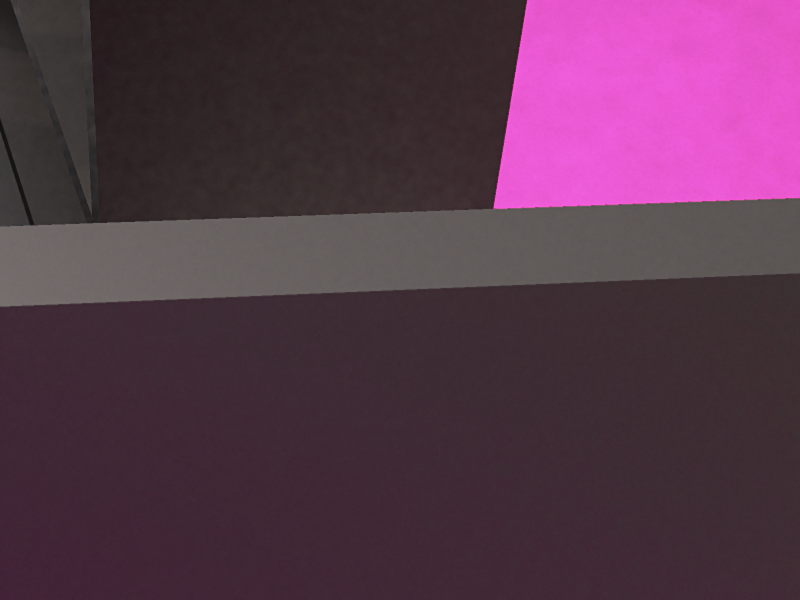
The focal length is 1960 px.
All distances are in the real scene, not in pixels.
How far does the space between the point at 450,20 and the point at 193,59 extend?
3.94 inches

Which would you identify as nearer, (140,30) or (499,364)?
(499,364)

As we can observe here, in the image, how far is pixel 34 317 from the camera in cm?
35.2

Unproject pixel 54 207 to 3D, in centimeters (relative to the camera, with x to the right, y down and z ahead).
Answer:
(-17.2, -4.6, 97.4)

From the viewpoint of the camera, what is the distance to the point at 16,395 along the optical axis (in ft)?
1.204

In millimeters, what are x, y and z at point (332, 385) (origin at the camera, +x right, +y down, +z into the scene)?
(-13, 16, 377)

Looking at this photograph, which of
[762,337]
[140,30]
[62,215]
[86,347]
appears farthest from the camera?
[62,215]

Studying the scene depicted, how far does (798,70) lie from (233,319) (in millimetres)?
2196

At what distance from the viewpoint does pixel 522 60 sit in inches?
96.04

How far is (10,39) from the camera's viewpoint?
105.6cm

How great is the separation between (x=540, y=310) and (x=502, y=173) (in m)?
1.939

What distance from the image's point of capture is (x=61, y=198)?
979 millimetres

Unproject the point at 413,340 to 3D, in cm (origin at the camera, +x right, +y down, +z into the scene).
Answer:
(0.3, 0.8, 37.0)

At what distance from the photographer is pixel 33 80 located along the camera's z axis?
1036 mm

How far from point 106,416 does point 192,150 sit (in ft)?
1.231

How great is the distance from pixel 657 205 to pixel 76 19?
0.520 metres

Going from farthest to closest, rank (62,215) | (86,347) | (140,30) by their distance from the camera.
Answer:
(62,215) → (140,30) → (86,347)

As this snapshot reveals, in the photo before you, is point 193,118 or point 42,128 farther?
point 42,128

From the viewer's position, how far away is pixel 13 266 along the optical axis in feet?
1.165

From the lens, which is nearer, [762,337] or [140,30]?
[762,337]

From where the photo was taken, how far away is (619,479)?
16.23 inches

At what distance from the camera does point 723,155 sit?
2351 mm

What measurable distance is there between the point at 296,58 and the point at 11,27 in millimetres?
384
